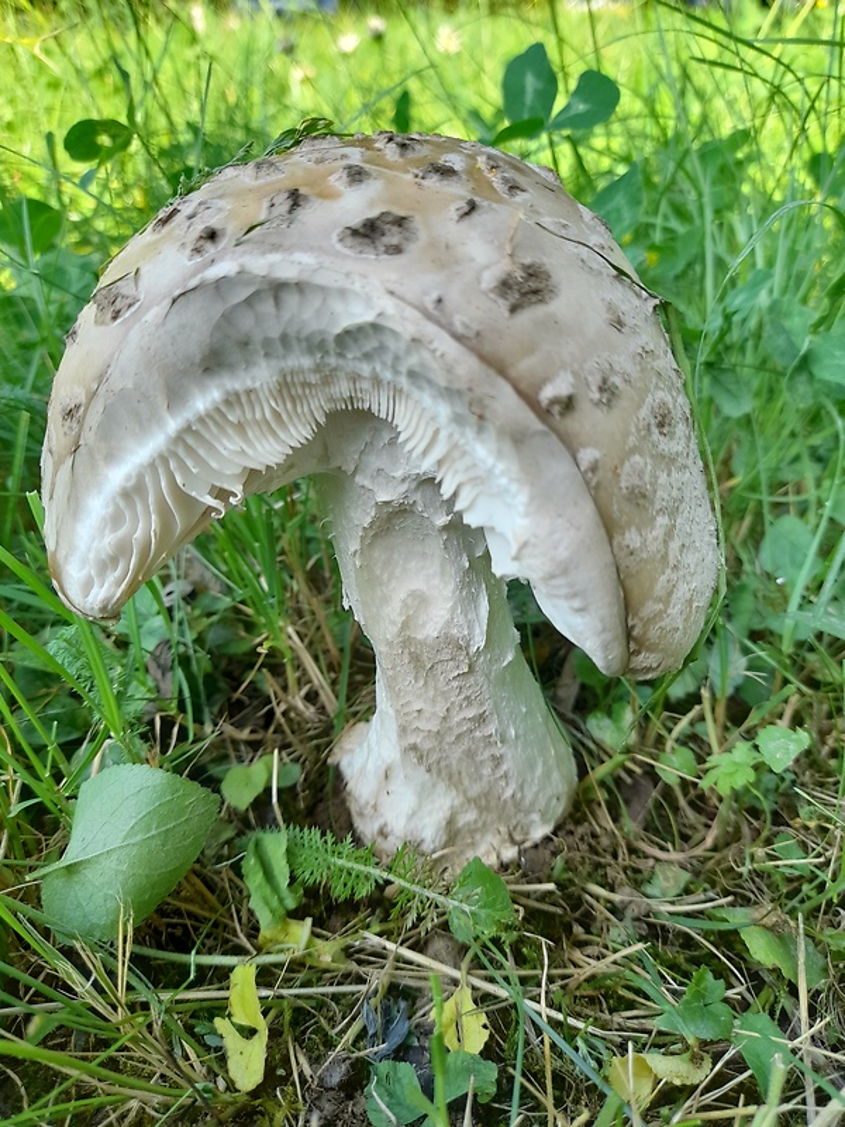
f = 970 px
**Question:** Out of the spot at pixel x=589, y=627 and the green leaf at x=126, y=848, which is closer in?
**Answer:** The spot at pixel x=589, y=627

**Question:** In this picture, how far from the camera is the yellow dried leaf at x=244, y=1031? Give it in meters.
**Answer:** 0.221 meters

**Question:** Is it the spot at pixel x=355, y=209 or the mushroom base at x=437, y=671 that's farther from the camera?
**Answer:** The mushroom base at x=437, y=671

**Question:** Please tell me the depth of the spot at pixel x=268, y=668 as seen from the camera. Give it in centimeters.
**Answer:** 30.8 centimeters

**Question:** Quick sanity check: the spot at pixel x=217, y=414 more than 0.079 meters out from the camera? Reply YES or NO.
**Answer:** YES

